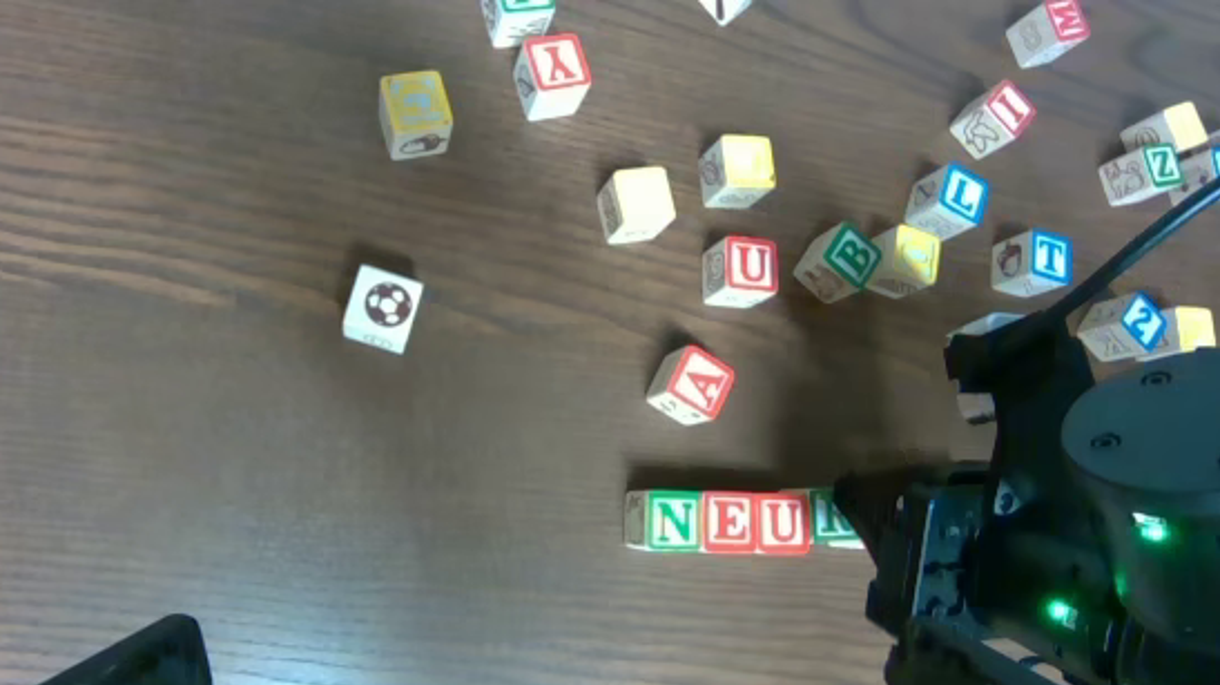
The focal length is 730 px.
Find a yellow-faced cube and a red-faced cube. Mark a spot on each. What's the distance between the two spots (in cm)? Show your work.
Yellow-faced cube: pixel (415, 112), depth ≈ 35.6 cm
Red-faced cube: pixel (739, 264), depth ≈ 38.8 cm
Difference in the image plane ≈ 18.1 cm
Depth difference = 38.8 - 35.6 = 3.2 cm
Total distance = √(difference in the image plane² + depth difference²) = √(18.1² + 3.2²) = 18.4 cm
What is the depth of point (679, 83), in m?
0.43
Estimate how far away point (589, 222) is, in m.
0.40
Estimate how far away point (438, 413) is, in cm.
36.8
